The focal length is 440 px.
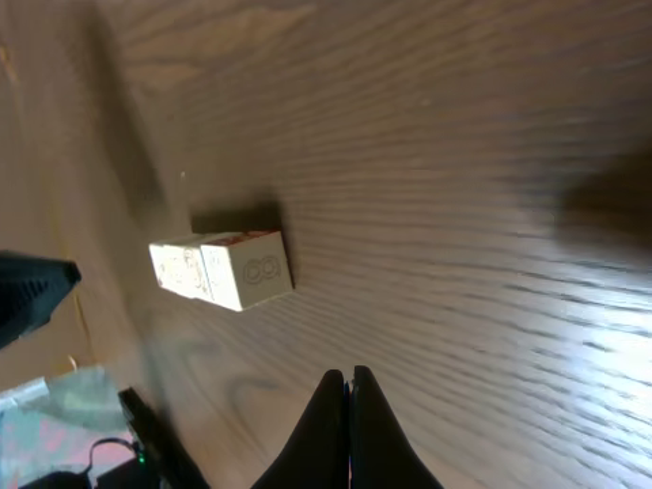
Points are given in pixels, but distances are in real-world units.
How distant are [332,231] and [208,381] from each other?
0.245 meters

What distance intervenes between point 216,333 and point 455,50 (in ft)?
0.856

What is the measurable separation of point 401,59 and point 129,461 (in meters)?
0.612

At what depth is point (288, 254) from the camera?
0.209 metres

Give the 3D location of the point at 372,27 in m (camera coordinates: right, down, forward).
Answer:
(0.014, -0.066, 0.133)

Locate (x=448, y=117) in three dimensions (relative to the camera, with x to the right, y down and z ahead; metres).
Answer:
(0.034, -0.035, 0.120)

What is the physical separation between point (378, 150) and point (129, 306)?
19.01 inches

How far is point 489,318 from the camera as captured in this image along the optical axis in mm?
127

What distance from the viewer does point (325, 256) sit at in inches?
7.29

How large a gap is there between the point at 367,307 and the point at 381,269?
0.80 inches

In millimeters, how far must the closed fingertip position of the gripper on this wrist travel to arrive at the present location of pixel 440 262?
60

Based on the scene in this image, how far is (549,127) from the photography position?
0.099m

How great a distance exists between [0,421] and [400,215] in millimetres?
1237

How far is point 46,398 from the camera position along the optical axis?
3.518ft

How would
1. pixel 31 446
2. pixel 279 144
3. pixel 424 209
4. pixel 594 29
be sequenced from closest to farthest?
pixel 594 29
pixel 424 209
pixel 279 144
pixel 31 446

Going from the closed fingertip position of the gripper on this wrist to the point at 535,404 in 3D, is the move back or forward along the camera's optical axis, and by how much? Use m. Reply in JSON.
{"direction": "forward", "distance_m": 0.027}

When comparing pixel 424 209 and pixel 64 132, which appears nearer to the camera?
pixel 424 209

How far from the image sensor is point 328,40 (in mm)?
150

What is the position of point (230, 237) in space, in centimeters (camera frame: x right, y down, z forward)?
(-4.9, -0.4, 22.8)

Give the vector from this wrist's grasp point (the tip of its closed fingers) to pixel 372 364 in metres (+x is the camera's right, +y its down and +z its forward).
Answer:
(0.016, 0.014, 0.083)

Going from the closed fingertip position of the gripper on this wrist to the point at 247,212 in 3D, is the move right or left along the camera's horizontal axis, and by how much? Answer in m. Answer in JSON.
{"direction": "left", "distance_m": 0.043}

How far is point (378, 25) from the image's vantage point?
0.430 feet

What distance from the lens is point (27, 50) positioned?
0.641 metres

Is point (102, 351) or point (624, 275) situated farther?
point (102, 351)

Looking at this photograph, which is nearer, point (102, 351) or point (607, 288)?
point (607, 288)

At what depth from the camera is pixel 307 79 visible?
16.4 cm

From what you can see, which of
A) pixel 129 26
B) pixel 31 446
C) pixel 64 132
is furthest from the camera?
pixel 31 446
